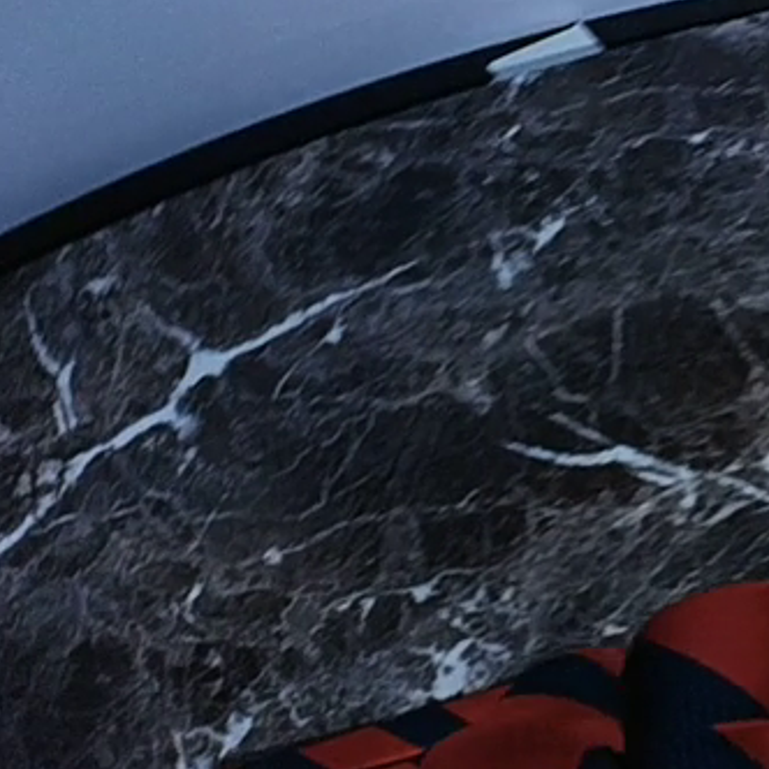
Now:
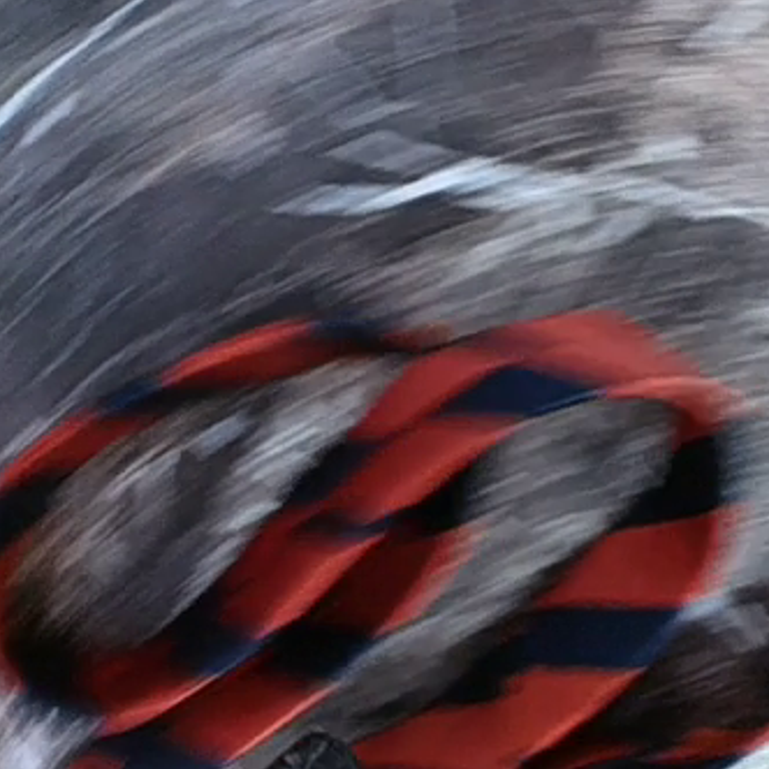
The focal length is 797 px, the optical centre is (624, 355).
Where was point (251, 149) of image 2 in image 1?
[476, 402]
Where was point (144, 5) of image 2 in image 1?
[412, 271]
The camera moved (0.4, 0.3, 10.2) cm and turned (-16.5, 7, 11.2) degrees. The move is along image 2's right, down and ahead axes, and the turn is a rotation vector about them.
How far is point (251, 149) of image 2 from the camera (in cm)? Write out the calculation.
Same point in image 1: (476, 402)
Lens distortion: too large to triangulate
Depth ≈ 20.7 cm
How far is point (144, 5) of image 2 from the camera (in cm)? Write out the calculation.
Same point in image 1: (412, 271)
Lens distortion: too large to triangulate
Depth ≈ 20.0 cm
